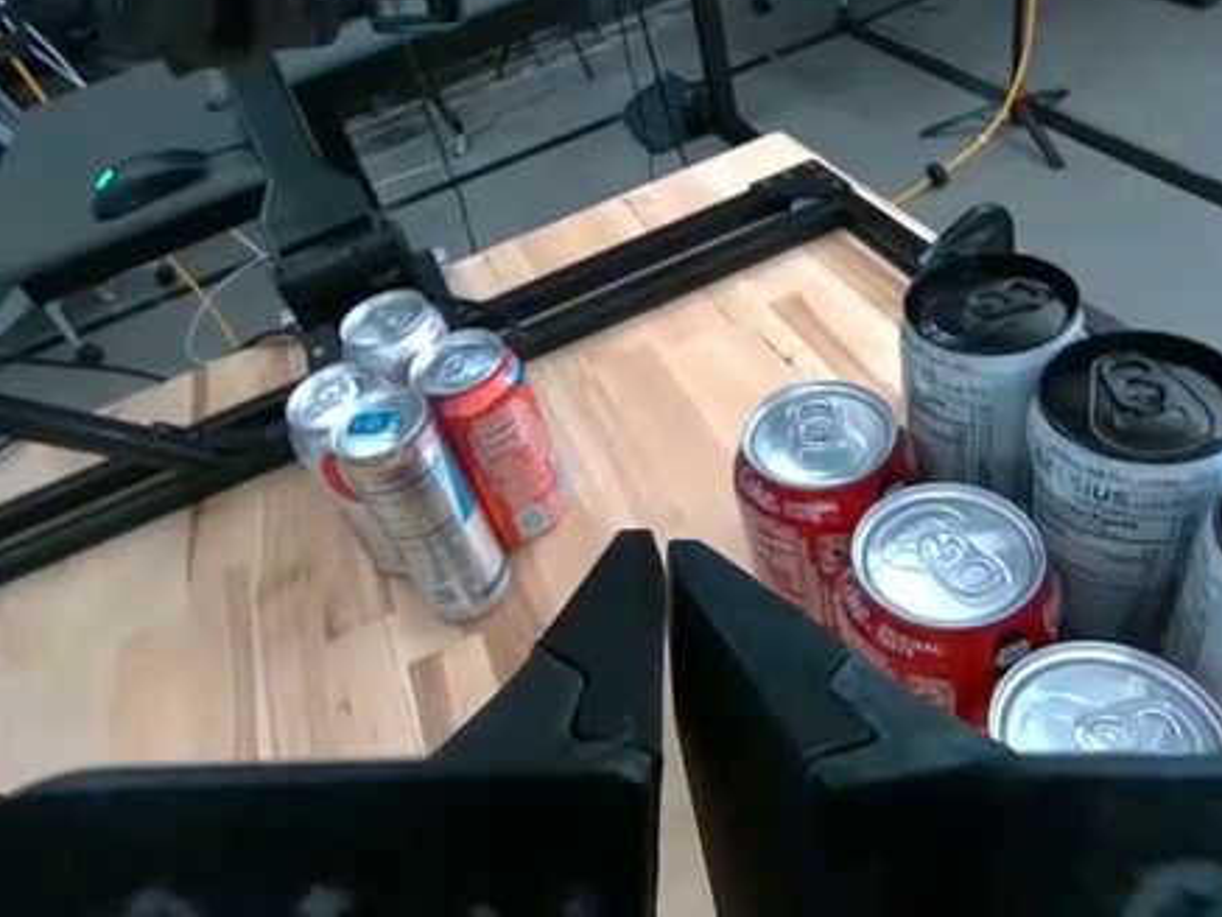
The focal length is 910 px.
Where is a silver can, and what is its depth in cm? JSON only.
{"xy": [395, 459], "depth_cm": 44.0}
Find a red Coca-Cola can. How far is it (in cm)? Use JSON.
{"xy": [817, 459], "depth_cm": 31.3}
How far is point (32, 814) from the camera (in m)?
0.034
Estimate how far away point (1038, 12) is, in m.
2.972
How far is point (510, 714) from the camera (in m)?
0.063
